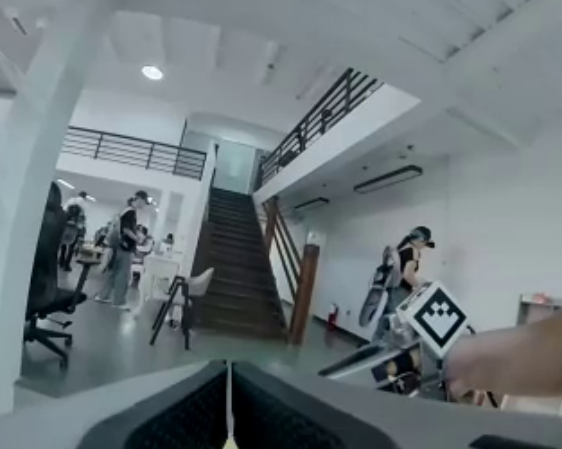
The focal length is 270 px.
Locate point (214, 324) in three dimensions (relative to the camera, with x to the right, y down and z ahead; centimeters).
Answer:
(-79.5, 124.7, 317.2)

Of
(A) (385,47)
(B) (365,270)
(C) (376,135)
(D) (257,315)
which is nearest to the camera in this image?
(A) (385,47)

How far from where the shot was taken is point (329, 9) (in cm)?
153.0

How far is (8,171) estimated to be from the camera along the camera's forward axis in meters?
0.829

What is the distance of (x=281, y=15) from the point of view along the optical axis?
4.782 feet

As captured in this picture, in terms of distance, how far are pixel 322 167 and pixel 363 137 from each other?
0.970 m

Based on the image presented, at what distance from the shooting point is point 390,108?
238.2cm

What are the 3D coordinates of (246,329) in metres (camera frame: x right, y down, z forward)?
(-0.399, 1.325, 3.262)

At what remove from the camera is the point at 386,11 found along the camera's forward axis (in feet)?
4.935

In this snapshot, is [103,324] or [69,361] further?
[103,324]

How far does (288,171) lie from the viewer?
458.7 cm

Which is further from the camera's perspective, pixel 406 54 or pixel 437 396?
pixel 406 54

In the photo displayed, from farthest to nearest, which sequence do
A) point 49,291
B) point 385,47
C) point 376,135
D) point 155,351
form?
point 376,135 → point 155,351 → point 385,47 → point 49,291

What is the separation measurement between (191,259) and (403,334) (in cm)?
288.4

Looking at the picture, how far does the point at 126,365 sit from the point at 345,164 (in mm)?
3320

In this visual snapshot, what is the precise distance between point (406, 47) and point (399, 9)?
1.000ft

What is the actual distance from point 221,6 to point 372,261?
3.772 meters

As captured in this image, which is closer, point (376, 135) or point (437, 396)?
point (437, 396)

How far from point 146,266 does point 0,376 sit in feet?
7.044

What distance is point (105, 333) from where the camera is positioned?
203.3cm

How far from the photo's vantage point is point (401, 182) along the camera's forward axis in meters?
3.857

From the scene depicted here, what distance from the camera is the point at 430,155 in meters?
3.281

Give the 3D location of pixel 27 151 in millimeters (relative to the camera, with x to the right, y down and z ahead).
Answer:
(-1114, -341, 870)
